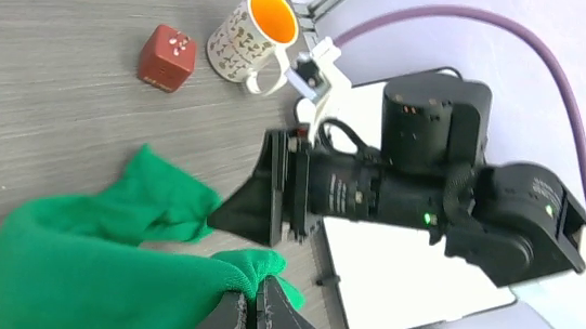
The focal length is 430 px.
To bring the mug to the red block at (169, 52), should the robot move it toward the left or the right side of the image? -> left
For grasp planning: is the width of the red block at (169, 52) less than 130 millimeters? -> yes
